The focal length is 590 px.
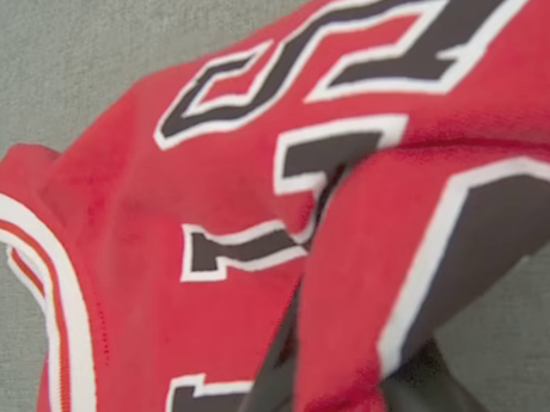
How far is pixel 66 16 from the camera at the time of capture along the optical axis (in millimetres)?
285

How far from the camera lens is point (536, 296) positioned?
133mm

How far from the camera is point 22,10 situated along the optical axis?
0.315 metres

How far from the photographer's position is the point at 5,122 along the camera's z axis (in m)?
0.294
